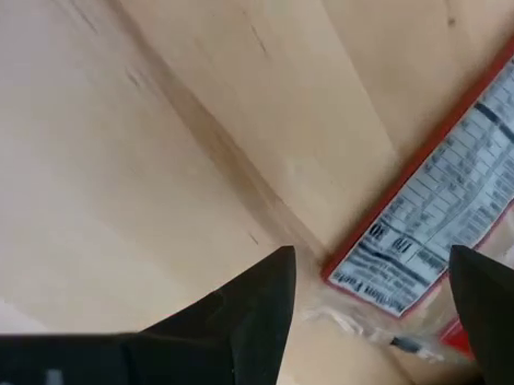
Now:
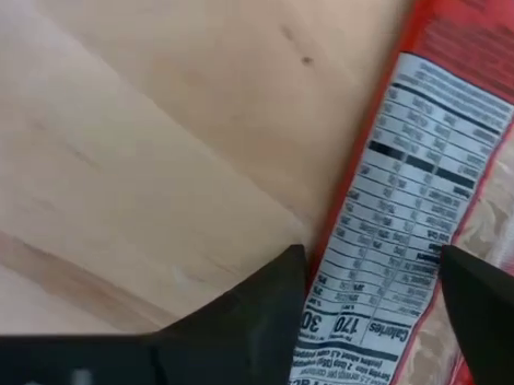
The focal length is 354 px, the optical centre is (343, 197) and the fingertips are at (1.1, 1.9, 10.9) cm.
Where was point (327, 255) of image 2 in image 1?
[410, 183]
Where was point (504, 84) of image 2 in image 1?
out of view
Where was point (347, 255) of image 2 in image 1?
[427, 187]
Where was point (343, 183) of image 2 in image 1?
[446, 129]
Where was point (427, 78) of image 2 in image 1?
out of view
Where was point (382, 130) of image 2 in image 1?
[490, 96]
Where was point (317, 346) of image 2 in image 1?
[374, 254]
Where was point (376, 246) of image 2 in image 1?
[451, 188]
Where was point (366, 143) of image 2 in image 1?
[474, 102]
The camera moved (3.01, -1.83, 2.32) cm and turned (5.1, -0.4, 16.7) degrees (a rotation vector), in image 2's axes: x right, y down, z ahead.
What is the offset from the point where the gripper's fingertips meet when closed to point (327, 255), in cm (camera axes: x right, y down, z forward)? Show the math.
In image 1: (410, 183)
Lens distortion: small
With the camera's turn undone = (410, 183) rotated by (-5.1, 0.4, -16.7) degrees = (410, 195)
Disparity in x = 410 - 327 = 83 px
Pixels from centre = 410 - 343 = 67 px
Depth = (focal length * move right - pixels from centre * move ahead) / disparity = (354 * 3.01 - 67 * 2.32) / 83 = (1065.54 - 155.44) / 83 = 910.1 / 83 = 11.0 cm
Right of the camera = (x - centre x) * depth / focal length = (327 - 343) * 11.0 / 354 = -0.5 cm
Down from the camera = (y - centre y) * depth / focal length = (255 - 197) * 11.0 / 354 = 1.8 cm
From the fingertips = (right, down, depth) - fingertips = (-0.5, 1.8, 11.0) - (1.1, 1.9, 10.9) = (-1.6, -0.1, 0.1) cm
Between the fingers? yes
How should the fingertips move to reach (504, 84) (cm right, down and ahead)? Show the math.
In image 1: out of view, so can't triangulate
Depth: about 10.7 cm
Right of the camera = (x - centre x) * depth / focal length = (504 - 343) * 10.7 / 354 = 4.9 cm
Down from the camera = (y - centre y) * depth / focal length = (84 - 197) * 10.7 / 354 = -3.4 cm
From the fingertips = (right, down, depth) - fingertips = (4.9, -3.4, 10.7) - (1.1, 1.9, 10.9) = (3.8, -5.3, -0.2) cm
Between the fingers? no
